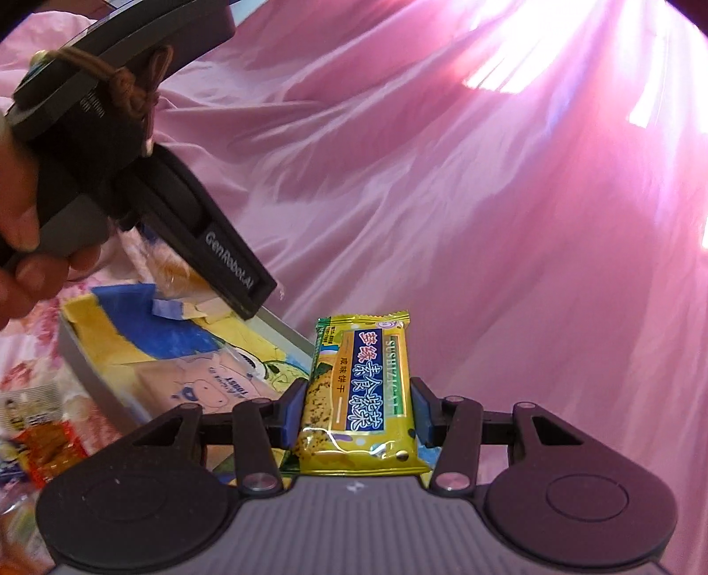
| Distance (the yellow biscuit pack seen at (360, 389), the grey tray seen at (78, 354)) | 18.9 cm |
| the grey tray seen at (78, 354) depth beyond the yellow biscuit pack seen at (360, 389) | 3.1 cm |
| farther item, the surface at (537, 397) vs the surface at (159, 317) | the surface at (537, 397) |
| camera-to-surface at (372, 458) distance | 10.1 cm |
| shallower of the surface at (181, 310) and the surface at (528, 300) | the surface at (181, 310) |
